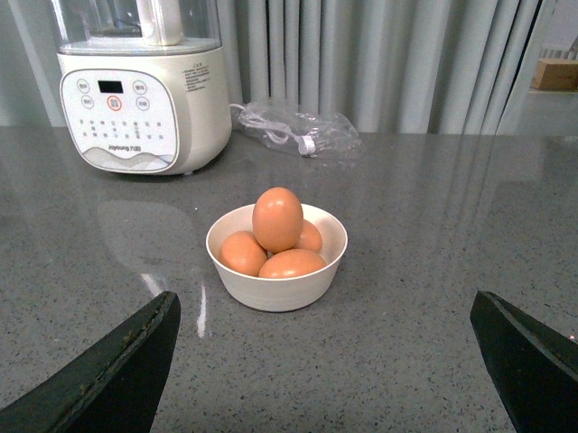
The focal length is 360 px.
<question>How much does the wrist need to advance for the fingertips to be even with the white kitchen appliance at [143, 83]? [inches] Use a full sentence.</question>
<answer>Measured along the approach axis, the fingertips are short of the white kitchen appliance at [143, 83] by 14.6 in.</answer>
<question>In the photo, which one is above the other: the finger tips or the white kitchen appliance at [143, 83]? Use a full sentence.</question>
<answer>The white kitchen appliance at [143, 83] appears above the finger tips in the photo.</answer>
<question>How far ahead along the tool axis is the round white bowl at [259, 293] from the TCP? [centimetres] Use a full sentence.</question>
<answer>The round white bowl at [259, 293] lies ahead of the gripper tips, along the gripper axis, by 13.3 cm.</answer>
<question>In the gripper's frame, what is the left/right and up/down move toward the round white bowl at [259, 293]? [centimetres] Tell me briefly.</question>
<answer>Move 3.1 cm left and 11.5 cm down.</answer>
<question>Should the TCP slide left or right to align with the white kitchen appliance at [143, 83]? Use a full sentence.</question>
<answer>Relative to the gripper, the white kitchen appliance at [143, 83] is on the left.</answer>
